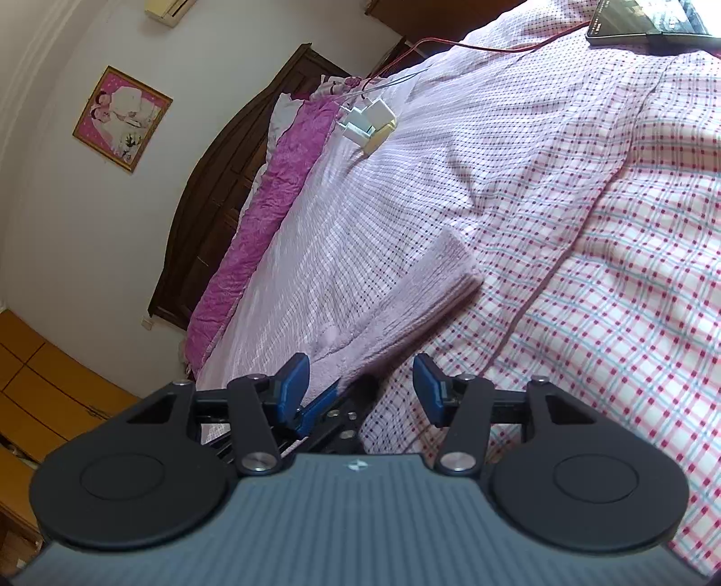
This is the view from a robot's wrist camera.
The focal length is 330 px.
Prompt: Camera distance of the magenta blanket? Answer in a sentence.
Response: The depth is 1.59m.

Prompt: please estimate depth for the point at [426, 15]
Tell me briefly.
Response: Roughly 1.47m.

